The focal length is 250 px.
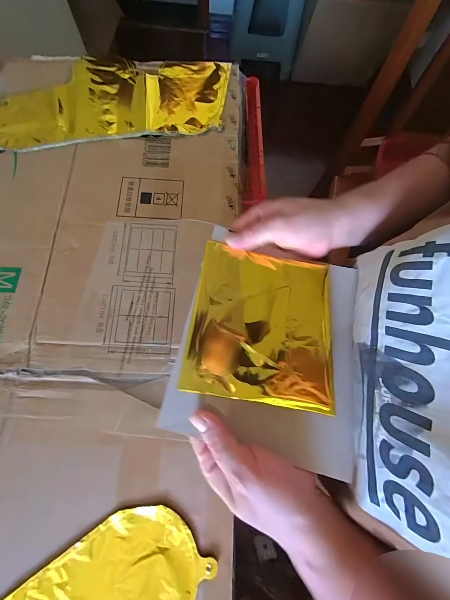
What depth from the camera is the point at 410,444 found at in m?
0.17

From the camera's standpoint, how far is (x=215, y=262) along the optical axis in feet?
0.82

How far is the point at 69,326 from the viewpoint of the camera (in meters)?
0.29

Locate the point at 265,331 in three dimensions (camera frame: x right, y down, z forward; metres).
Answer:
(0.036, 0.026, 0.243)

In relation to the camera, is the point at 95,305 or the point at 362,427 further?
the point at 95,305

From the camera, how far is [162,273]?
0.32m

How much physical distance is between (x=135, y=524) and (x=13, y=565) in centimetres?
11.5

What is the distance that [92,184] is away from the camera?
1.090 ft

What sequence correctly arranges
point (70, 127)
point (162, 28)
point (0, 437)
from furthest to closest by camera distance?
point (162, 28) > point (70, 127) > point (0, 437)

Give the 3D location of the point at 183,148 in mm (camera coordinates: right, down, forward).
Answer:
(-67, -238, 363)

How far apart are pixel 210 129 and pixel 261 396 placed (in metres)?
0.39

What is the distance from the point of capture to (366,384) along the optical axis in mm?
210

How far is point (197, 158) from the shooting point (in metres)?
0.36

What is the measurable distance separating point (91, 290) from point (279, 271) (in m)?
0.23

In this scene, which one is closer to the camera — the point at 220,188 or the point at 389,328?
the point at 389,328

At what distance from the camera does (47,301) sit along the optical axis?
0.30 m

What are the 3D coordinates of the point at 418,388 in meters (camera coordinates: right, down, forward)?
(0.125, 0.055, 0.182)

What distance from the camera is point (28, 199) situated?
1.057 feet

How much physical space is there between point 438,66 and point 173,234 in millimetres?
839

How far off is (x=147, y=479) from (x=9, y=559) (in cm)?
13.8

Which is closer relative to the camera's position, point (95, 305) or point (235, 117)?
point (95, 305)

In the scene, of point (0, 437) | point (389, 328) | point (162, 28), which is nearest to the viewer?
point (389, 328)

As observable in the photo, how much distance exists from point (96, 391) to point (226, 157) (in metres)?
0.36
